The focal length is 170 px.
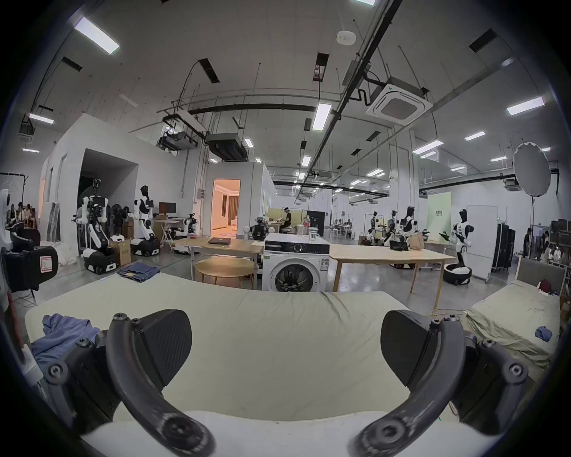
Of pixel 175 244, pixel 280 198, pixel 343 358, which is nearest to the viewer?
pixel 343 358

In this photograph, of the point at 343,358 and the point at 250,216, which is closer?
the point at 343,358

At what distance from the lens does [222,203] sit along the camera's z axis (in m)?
6.557

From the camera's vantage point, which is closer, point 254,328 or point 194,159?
point 254,328

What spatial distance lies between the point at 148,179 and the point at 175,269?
11.191ft

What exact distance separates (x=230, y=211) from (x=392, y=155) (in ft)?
23.289

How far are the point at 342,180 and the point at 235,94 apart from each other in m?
6.927

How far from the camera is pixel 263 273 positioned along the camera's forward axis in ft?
4.811

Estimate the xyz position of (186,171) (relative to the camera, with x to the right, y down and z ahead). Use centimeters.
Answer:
(-371.1, -212.5, 538.1)

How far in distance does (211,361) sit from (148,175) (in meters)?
5.620

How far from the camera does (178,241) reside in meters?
1.555

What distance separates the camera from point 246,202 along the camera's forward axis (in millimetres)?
6309

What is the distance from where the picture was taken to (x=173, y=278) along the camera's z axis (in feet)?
3.295

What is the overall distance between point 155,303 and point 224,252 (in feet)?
2.965

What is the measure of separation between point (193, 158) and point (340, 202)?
7.027m

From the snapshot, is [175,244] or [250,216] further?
[250,216]

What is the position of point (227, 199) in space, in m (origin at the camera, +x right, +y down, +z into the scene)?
(-2.396, -1.190, 6.600)

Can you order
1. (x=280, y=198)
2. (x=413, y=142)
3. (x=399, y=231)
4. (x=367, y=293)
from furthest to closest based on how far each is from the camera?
1. (x=280, y=198)
2. (x=413, y=142)
3. (x=399, y=231)
4. (x=367, y=293)

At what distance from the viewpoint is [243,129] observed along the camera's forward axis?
700.6 centimetres

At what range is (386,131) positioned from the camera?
222.49 inches

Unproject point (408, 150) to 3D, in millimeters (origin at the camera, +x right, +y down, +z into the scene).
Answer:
(4946, -3156, 5152)

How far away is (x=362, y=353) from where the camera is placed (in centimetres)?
48.3

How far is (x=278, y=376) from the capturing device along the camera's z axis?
15.41 inches
